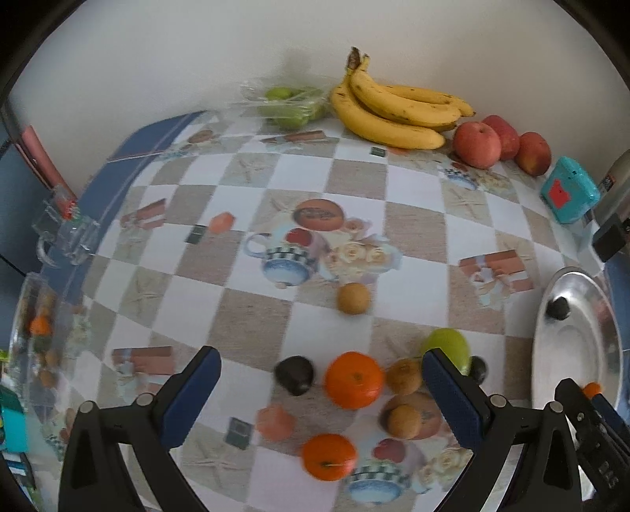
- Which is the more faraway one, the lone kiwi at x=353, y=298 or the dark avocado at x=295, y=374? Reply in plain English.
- Depth comparison of the lone kiwi at x=353, y=298 and the dark avocado at x=295, y=374: the farther is the lone kiwi.
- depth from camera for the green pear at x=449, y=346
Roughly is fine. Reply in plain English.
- Judging by eye, the green pear at x=449, y=346 is 6 inches from the camera.
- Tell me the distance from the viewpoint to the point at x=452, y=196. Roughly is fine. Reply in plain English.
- Seen from the camera, the point at x=452, y=196 lies at a depth of 10 inches.
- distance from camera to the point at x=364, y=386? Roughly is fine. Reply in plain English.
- The camera sees the point at x=364, y=386 at a depth of 6 inches.
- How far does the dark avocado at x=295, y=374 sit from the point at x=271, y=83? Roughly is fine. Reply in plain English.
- In the real scene, the point at x=271, y=83 and the dark avocado at x=295, y=374 are separated by 19 inches, point to point.
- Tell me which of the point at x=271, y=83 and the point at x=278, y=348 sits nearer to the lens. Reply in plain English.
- In this photo, of the point at x=271, y=83 and the point at x=278, y=348, the one closer to the camera is the point at x=278, y=348.
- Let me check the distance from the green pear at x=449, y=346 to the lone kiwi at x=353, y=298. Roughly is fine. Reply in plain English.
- In the real scene, the green pear at x=449, y=346 and the lone kiwi at x=353, y=298 are separated by 3 inches, point to point.
